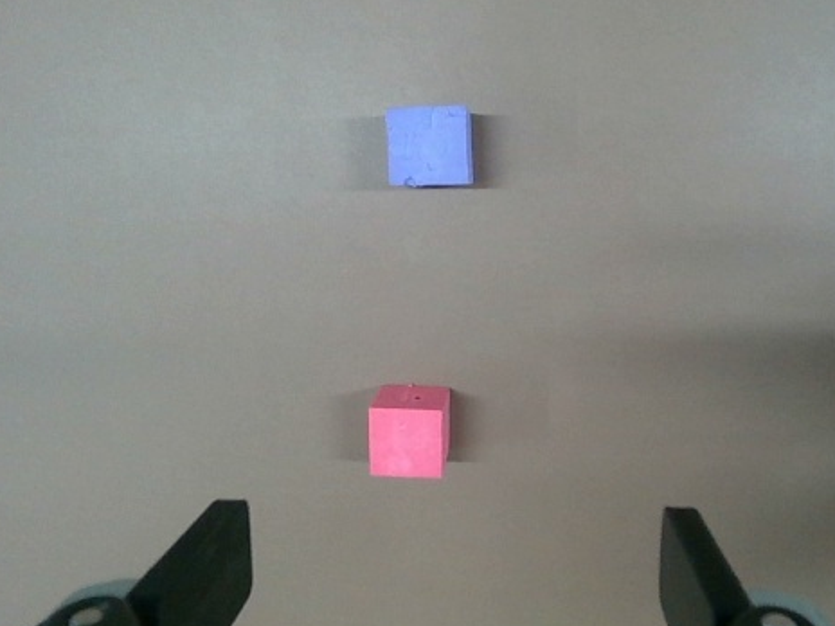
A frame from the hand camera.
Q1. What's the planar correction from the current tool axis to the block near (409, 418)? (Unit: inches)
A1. left: 2.5 in, then down: 3.2 in

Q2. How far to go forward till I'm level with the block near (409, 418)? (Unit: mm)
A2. about 393 mm

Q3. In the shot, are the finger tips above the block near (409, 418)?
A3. no

